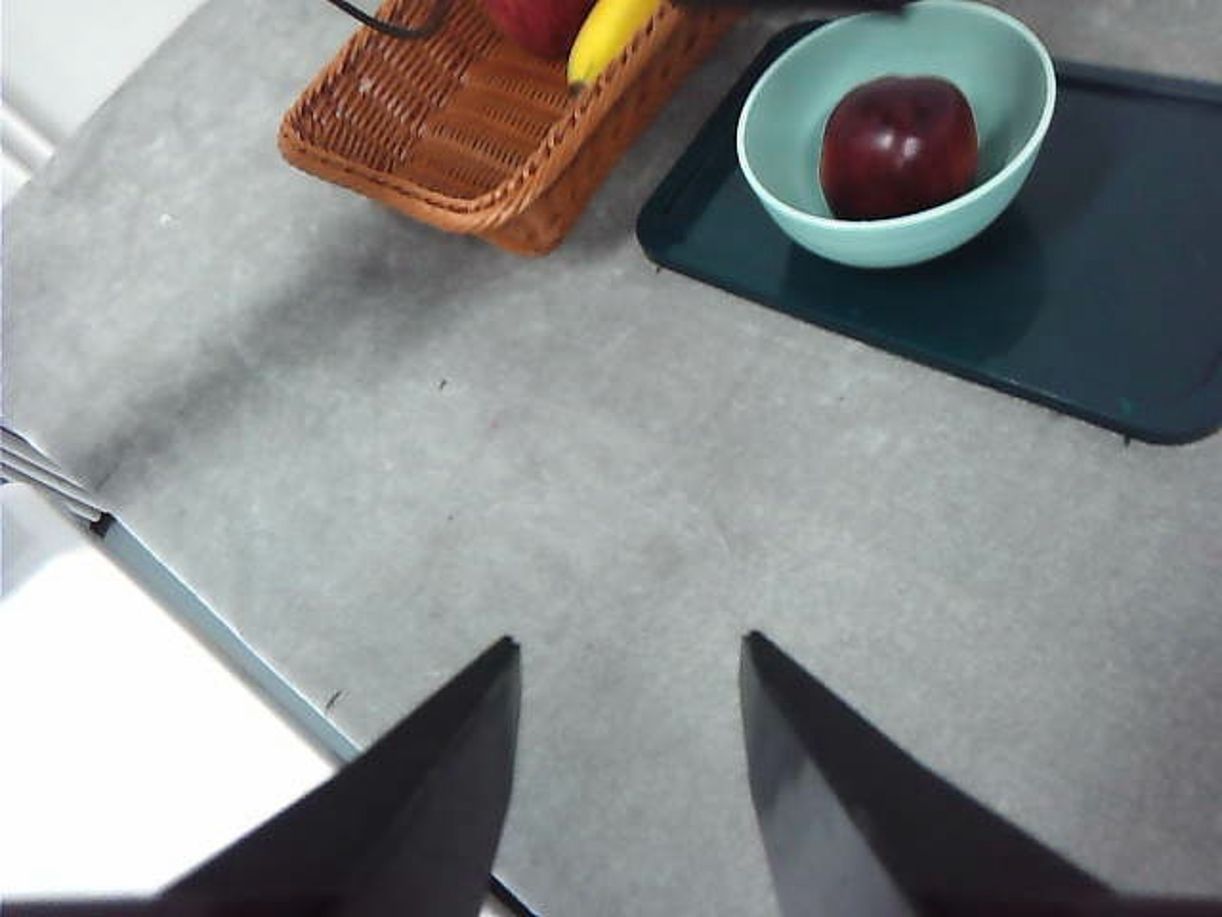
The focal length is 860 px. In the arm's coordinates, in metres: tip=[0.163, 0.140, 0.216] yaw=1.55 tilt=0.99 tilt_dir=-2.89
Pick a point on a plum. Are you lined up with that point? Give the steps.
Plum: pixel (898, 149)
Going straight down, the gripper lands at: (850, 852)
Offset right in the picture ≈ 0.057 m
Offset up in the picture ≈ 0.234 m
Picture right, in the arm's axes = (cos(yaw), sin(yaw)) = (cos(1.55), sin(1.55)) = (0.021, 1.000)
Picture up, in the arm's axes = (-sin(yaw), cos(yaw)) = (-1.000, 0.021)
Move = offset right * picture right + offset up * picture up = 0.057 * (0.021, 1.000) + 0.234 * (-1.000, 0.021) = (-0.233, 0.062) m
Target = tip + move = (0.163, 0.140) + (-0.233, 0.062) = (-0.070, 0.202) m
Length of the move = sqrt((-0.233)^2 + 0.062^2) = 0.241 m
Lined up (within 0.02 m)? 0.241 >= 0.02, so no
